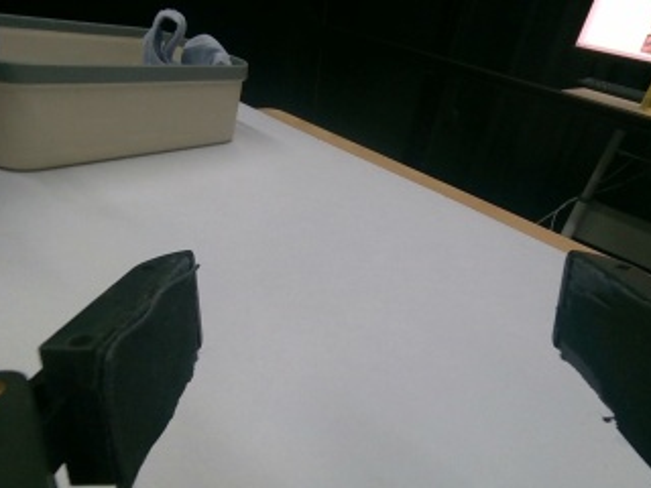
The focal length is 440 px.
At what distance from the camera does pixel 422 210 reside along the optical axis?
0.46 metres

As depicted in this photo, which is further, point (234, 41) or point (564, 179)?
point (564, 179)

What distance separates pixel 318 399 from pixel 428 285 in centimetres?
14.4

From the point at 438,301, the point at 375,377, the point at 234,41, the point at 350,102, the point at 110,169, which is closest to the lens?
the point at 375,377

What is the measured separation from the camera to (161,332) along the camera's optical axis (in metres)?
0.08

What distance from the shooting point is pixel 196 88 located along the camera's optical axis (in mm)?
448

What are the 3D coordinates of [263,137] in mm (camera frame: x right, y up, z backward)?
(-78, 136, -564)

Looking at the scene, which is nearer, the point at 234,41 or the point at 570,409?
the point at 570,409

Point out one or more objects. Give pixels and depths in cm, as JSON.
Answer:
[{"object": "lit screen", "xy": [623, 23], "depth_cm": 131.8}, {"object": "cloth", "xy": [178, 39], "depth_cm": 47.4}]

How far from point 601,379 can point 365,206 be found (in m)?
0.37

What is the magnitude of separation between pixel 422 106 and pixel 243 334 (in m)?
1.43

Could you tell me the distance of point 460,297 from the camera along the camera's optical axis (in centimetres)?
32.9

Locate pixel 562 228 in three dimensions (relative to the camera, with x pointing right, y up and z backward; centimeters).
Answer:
(91.5, 5.9, -166.7)

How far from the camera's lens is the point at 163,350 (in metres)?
0.08

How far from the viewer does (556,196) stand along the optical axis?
1.72 meters

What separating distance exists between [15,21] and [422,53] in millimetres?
971

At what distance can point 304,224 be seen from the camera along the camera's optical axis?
385mm

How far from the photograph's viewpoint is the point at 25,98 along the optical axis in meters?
0.34
